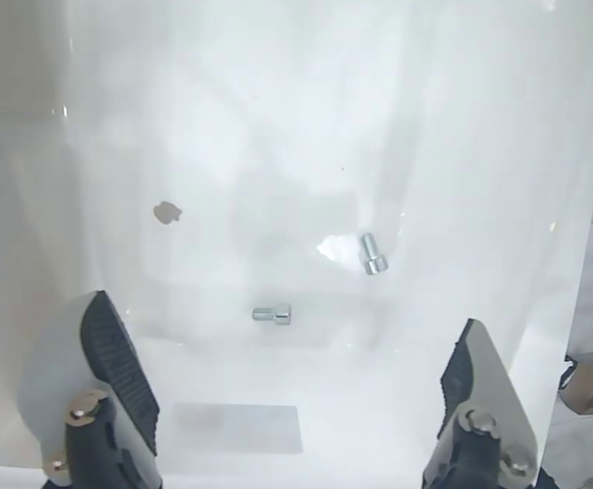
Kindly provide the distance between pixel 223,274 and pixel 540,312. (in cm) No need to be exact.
20 cm
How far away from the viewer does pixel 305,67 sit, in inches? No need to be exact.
7 in
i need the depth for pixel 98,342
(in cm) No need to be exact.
9 cm
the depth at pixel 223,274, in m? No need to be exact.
0.20 m
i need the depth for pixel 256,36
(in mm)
178 mm
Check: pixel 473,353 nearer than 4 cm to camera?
no
